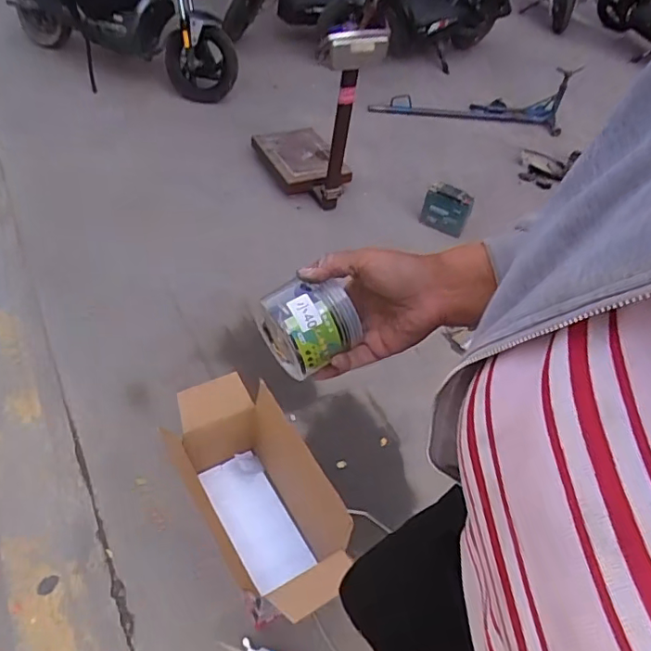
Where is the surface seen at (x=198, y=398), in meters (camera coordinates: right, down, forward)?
(-0.293, 0.169, 1.262)

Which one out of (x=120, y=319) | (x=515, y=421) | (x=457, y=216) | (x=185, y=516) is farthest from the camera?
(x=457, y=216)

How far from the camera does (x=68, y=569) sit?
3.902ft

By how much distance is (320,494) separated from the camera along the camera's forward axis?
56.51 inches

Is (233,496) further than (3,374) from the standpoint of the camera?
No

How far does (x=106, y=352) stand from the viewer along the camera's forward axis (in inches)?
65.32

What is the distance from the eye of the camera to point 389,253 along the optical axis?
445 millimetres

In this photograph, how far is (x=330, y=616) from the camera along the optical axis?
116.0 centimetres

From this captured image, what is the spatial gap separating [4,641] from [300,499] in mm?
694

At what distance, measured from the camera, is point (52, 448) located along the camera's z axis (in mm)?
1401

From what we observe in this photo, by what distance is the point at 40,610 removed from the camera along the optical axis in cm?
112.4

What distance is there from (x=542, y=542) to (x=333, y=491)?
51.00 inches

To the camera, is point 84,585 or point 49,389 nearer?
point 84,585

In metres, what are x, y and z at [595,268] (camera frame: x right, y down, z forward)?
(0.109, -0.023, 0.226)

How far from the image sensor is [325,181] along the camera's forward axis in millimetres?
2480

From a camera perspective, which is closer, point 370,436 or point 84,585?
point 84,585

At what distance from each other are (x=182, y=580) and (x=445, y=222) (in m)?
1.794

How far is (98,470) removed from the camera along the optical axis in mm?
1375

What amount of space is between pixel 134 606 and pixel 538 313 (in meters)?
1.207

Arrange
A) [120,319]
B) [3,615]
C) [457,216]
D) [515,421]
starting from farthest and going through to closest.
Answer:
[457,216] → [120,319] → [3,615] → [515,421]

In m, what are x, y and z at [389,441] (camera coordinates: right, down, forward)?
(0.179, 0.331, 1.564)

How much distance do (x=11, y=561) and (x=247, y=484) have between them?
53.8 cm

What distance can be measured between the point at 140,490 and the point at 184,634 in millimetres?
365
